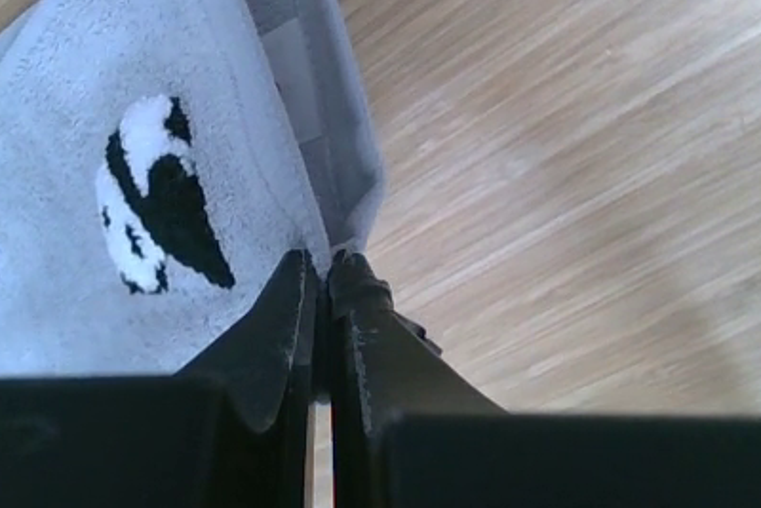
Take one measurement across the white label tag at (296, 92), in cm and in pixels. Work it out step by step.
Physical size ≈ 3.3 cm
Endpoints: (280, 27), (309, 139)
Size in pixels = sqrt((309 - 280)^2 + (139 - 27)^2) = 116 px
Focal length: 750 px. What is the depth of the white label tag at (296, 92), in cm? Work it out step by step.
Depth = focal length * physical size / size in pixels = 750 * 3.3 / 116 = 21.3 cm
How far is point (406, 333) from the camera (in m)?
0.101
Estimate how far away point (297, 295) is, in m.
0.116
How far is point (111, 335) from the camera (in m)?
0.264
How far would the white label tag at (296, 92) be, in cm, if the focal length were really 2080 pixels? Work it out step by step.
Depth = focal length * physical size / size in pixels = 2080 * 3.3 / 116 = 59.2 cm
